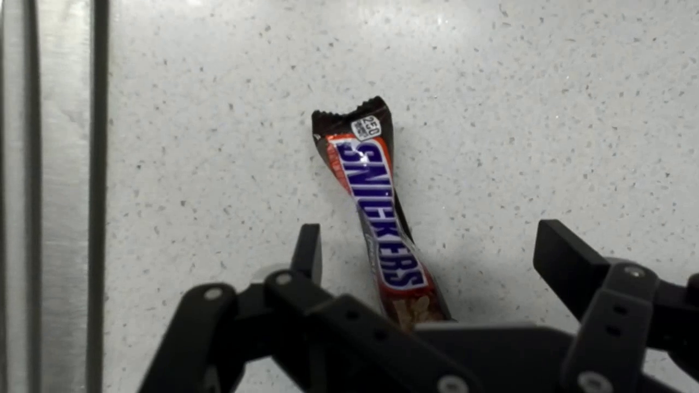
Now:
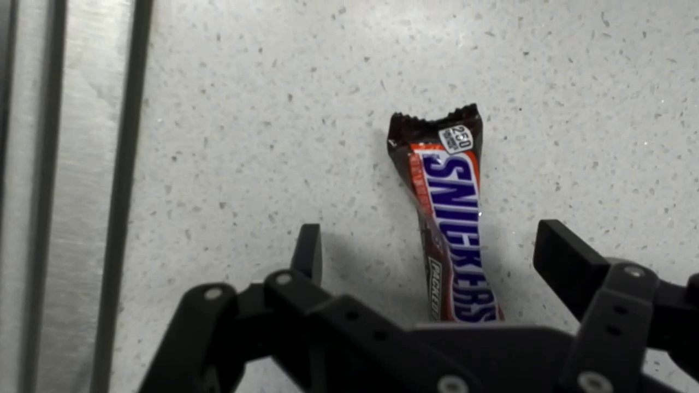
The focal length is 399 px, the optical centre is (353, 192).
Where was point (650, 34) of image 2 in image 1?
[547, 19]
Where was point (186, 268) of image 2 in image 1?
[158, 260]
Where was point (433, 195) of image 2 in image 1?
[350, 177]
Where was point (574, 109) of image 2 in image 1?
[485, 92]
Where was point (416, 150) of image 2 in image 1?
[331, 140]
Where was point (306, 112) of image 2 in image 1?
[246, 118]
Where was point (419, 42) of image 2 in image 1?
[337, 48]
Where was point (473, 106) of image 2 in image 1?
[377, 98]
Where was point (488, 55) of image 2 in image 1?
[400, 53]
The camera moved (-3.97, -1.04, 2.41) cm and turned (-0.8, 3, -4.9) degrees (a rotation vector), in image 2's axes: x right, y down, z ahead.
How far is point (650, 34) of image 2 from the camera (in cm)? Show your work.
Match in image 1: (547, 19)
Lens distortion: small
Without the rotation = (547, 19) rotated by (0.8, -3, 4.9) degrees = (537, 33)
Parallax in x = 537 - 650 = -113 px
Pixels from centre = 537 - 353 = 184 px
Depth = (focal length * move right - pixels from centre * move ahead) / parallax = (399 * (-3.97) - 184 * 2.41) / (-113) = (-1584.03 - 443.44) / (-113) = -2027.47 / (-113) = 17.9 cm
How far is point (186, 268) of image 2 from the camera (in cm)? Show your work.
Match in image 1: (158, 260)
Lens distortion: small
Without the rotation = (158, 260) rotated by (0.8, -3, 4.9) degrees = (127, 238)
Parallax in x = 127 - 186 = -59 px
Pixels from centre = 127 - 353 = -226 px
Depth = (focal length * move right - pixels from centre * move ahead) / parallax = (399 * (-3.97) - (-226) * 2.41) / (-59) = (-1584.03 - (-544.66)) / (-59) = -1039.37 / (-59) = 17.6 cm
